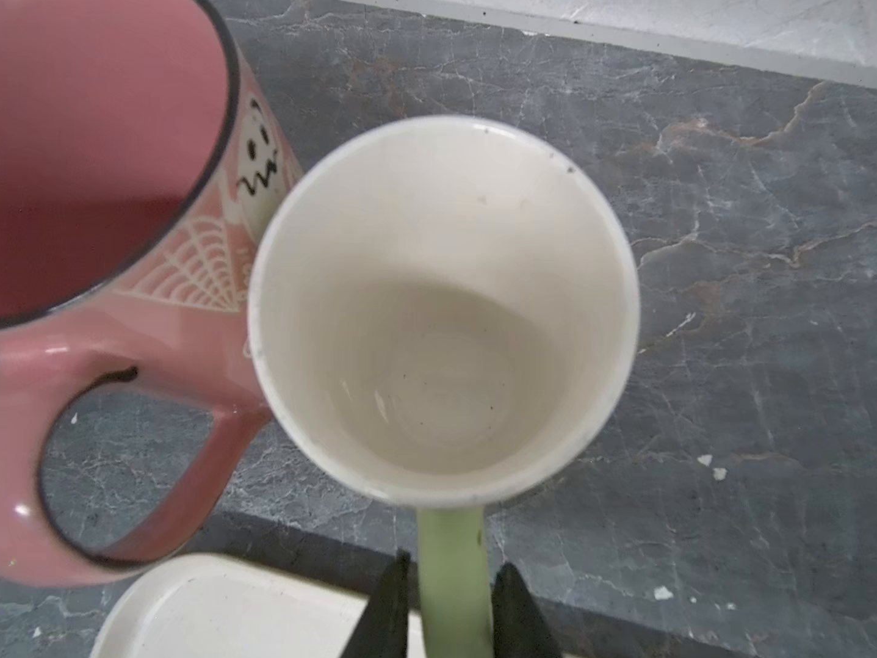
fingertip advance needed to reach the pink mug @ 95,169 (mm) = 69
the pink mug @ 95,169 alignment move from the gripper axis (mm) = left by 109, up by 77
